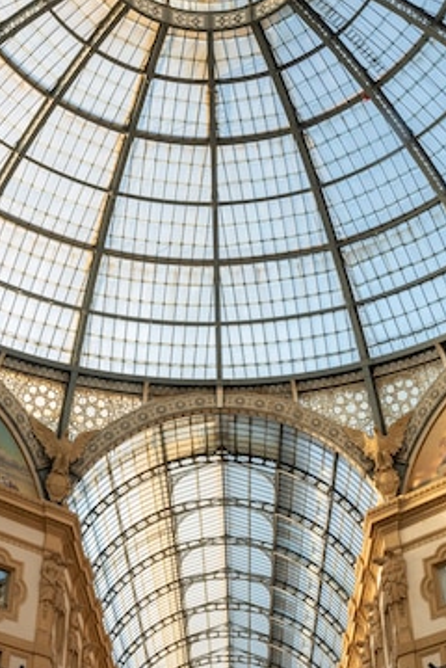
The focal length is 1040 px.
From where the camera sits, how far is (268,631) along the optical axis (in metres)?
69.0

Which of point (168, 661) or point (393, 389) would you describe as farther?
point (168, 661)

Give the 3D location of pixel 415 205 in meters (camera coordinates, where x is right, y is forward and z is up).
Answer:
(7.73, 41.55, 5.15)

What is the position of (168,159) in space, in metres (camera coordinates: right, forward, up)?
(-2.27, 42.77, 7.23)

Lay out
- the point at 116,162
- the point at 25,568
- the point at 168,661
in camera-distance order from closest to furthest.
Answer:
the point at 25,568 < the point at 116,162 < the point at 168,661

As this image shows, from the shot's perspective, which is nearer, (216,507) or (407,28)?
(407,28)

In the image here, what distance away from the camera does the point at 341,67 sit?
4036cm

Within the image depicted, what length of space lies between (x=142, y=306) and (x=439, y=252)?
41.2ft

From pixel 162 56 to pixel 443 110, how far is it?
1117cm

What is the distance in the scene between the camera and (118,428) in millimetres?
41177

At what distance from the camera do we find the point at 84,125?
41.3 meters

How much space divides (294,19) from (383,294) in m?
11.6

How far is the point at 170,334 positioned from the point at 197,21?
13029 millimetres

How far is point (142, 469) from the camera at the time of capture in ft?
158

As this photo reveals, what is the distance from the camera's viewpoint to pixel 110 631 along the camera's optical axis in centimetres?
6068

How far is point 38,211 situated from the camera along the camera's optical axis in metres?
41.7

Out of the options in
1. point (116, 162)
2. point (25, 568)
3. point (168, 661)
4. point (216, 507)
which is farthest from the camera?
point (168, 661)

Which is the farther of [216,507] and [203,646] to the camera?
[203,646]

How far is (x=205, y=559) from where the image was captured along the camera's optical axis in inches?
2406

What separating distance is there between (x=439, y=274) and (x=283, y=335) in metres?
7.06

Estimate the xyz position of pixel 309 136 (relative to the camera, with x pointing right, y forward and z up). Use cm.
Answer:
(351, 4198, 801)

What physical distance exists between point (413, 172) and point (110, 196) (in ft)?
40.4

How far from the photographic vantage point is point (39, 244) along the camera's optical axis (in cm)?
4205
